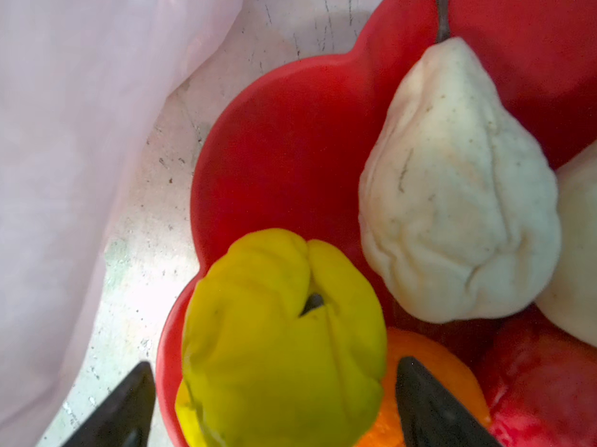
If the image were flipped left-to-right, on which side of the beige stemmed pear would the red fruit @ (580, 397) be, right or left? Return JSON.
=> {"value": "left"}
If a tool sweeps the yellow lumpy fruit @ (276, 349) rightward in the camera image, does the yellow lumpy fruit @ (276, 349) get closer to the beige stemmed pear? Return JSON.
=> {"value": "yes"}
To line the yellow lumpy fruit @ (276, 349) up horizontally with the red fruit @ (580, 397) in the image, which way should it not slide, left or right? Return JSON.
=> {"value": "left"}
